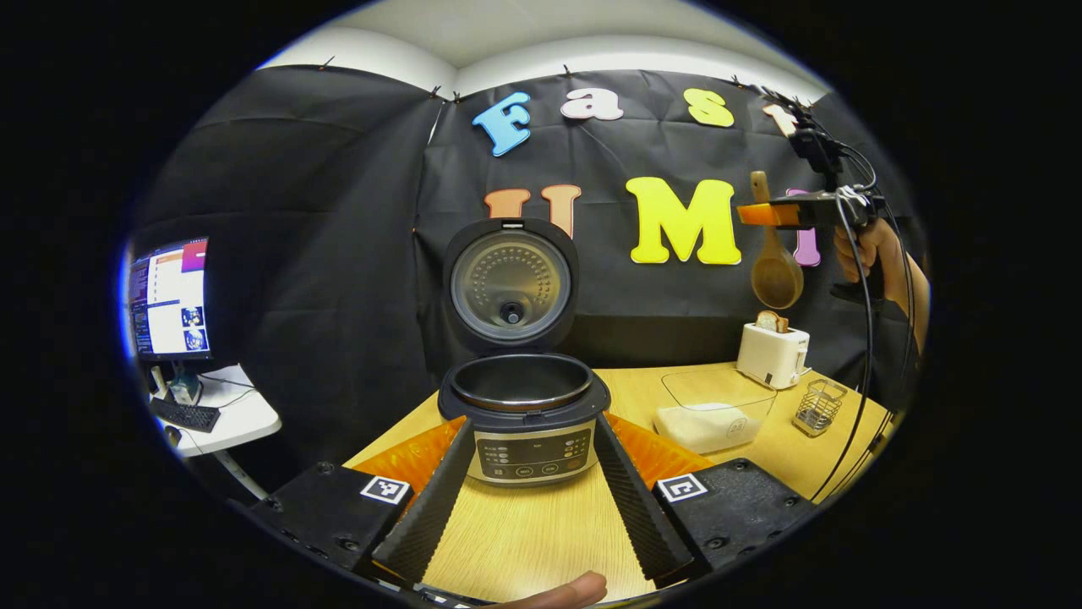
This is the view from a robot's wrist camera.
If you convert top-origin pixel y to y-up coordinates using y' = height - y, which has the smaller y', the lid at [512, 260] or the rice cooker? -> the rice cooker
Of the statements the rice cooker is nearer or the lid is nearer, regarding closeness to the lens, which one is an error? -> the lid is nearer
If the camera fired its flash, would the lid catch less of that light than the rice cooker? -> yes
